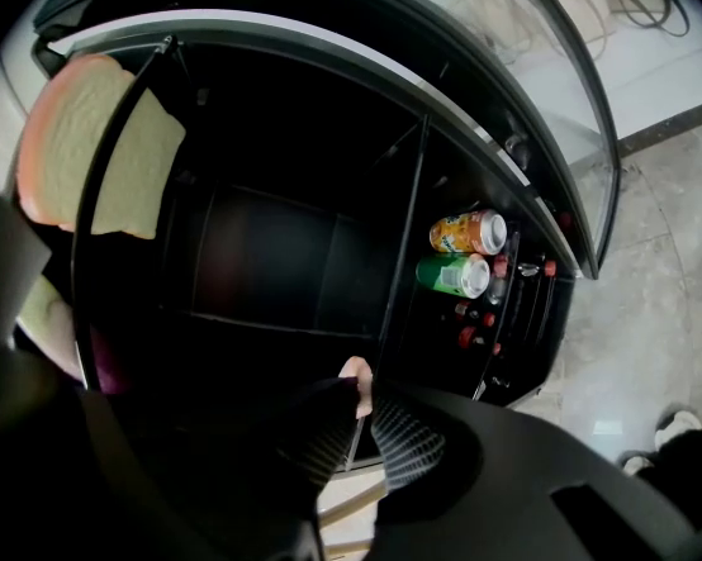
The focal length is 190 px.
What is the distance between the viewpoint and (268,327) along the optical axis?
306mm

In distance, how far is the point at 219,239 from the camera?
272 millimetres

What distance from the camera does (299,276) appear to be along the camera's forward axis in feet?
1.023

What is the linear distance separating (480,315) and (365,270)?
306mm

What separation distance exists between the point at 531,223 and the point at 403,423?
0.311m

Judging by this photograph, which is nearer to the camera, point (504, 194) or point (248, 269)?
point (504, 194)

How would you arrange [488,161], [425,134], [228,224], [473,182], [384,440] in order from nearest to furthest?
[384,440]
[425,134]
[488,161]
[473,182]
[228,224]

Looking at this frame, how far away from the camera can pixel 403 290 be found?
362mm

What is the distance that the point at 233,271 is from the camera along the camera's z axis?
28.4cm

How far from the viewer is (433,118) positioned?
0.411 ft

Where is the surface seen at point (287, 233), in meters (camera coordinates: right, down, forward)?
(-0.103, -0.075, 0.299)

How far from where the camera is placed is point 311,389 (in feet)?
0.295

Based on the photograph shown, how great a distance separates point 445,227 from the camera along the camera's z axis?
27.0 centimetres

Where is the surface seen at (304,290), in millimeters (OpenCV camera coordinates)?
(-77, 17, 316)

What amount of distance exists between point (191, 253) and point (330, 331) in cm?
26.5

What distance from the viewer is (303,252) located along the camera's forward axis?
310 millimetres

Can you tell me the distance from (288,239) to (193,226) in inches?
6.23

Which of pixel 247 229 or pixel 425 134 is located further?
pixel 247 229

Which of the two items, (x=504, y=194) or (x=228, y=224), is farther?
(x=228, y=224)

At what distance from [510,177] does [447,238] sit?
0.399ft

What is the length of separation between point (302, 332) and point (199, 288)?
186mm

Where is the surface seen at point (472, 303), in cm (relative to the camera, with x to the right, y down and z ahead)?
(29.1, 5.4, 40.7)

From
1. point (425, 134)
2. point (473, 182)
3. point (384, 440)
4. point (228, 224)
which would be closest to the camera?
point (384, 440)
